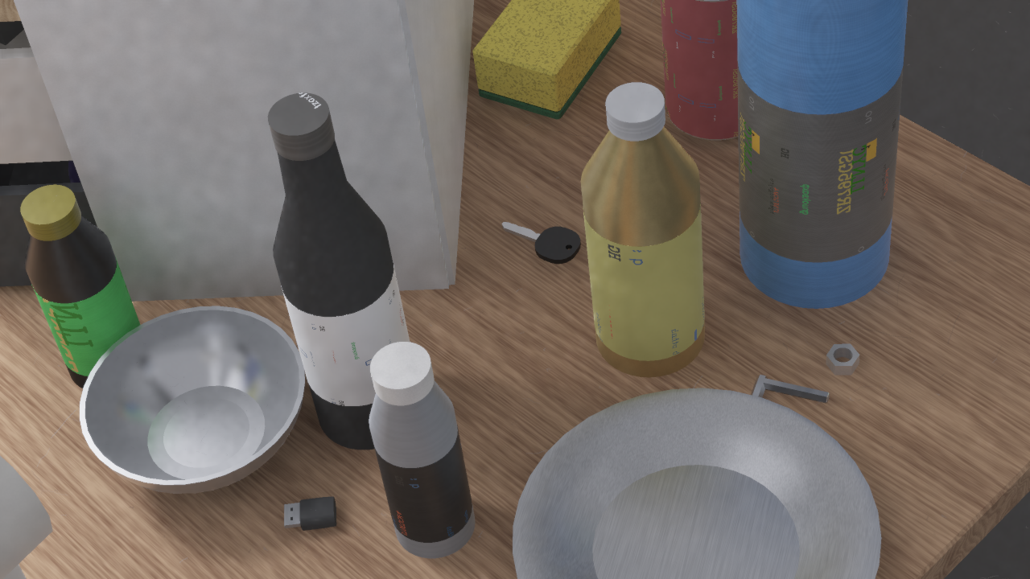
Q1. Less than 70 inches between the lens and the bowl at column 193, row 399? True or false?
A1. True.

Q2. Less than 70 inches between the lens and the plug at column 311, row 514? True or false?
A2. True.

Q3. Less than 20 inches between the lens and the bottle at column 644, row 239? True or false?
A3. False.

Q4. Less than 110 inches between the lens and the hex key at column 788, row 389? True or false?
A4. True.

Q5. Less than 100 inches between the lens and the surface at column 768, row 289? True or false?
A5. True.

